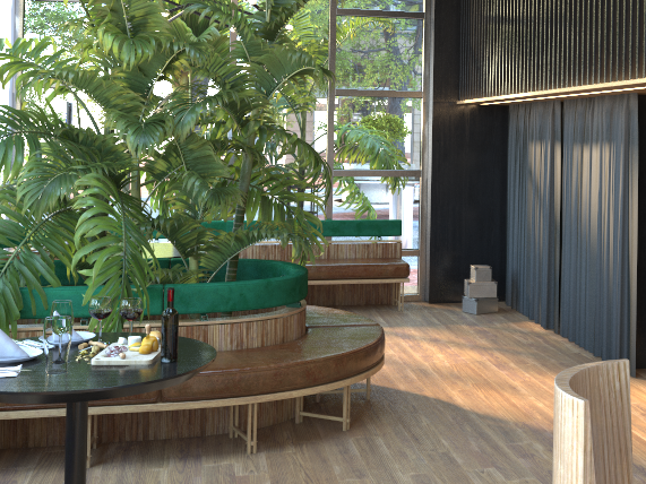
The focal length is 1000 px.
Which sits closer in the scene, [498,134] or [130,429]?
[130,429]

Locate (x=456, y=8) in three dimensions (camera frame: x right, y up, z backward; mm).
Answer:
(1328, 2361, -9966)

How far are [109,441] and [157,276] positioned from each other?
908 mm

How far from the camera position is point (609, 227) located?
7.40 meters

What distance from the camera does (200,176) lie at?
20.8 ft

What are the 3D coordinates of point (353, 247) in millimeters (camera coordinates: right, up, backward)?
(308, -49, -10159)

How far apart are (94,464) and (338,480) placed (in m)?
1.27

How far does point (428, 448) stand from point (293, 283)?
1.27 meters

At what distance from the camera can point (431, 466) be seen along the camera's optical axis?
5.29 m

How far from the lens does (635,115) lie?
689cm

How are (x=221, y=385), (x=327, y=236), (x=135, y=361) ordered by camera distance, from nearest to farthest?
(x=135, y=361) → (x=221, y=385) → (x=327, y=236)

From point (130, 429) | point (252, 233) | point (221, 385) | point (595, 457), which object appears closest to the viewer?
point (595, 457)

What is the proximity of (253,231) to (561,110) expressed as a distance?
11.9ft

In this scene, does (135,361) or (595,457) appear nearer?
(595,457)

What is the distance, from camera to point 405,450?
5.56 metres

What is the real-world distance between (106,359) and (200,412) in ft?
5.53

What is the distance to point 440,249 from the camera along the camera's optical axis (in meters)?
10.2

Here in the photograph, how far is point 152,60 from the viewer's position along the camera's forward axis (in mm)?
6143

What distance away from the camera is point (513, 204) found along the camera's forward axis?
9.85 meters

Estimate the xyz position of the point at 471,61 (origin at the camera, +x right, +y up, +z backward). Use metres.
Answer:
(1.42, 1.75, -9.61)

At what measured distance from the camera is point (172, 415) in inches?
232

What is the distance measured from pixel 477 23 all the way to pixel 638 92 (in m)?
2.93

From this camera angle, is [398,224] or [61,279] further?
[398,224]
